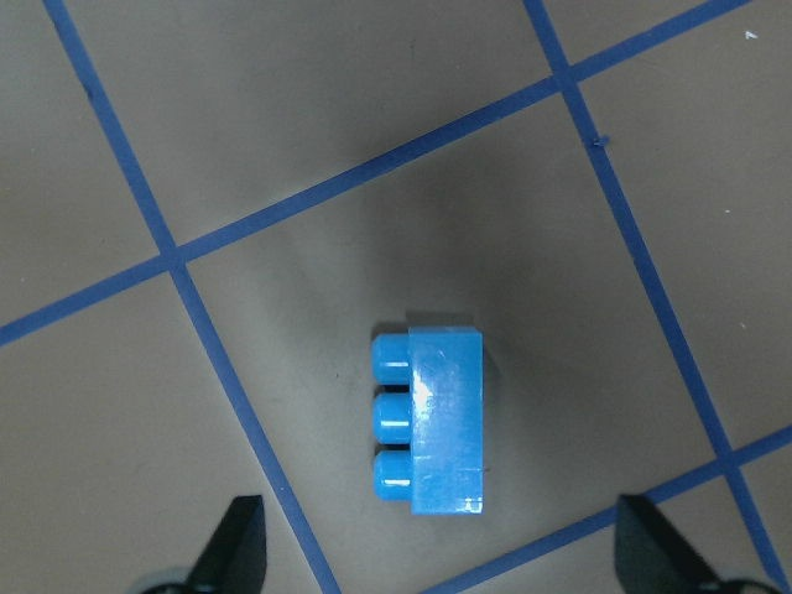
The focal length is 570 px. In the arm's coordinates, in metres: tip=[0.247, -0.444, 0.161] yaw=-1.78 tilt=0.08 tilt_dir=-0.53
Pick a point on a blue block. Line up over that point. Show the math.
Blue block: at (436, 420)
Spot straight below the gripper: (419, 402)
Error right in the image ≈ 0.008 m
Error up in the image ≈ -0.010 m
Image right, in the arm's axes = (cos(yaw), sin(yaw)) = (cos(-1.78), sin(-1.78)) = (-0.208, -0.978)
Image up, in the arm's axes = (-sin(yaw), cos(yaw)) = (0.978, -0.208)
Move = error right * image right + error up * image up = 0.008 * (-0.208, -0.978) + (-0.010) * (0.978, -0.208) = (-0.011, -0.006) m
Goal = tip + move = (0.247, -0.444) + (-0.011, -0.006) = (0.236, -0.450) m
Length of the move = sqrt((-0.011)^2 + (-0.006)^2) = 0.013 m
Lined up to begin with (within 0.02 m)? 0.013 < 0.02, so yes
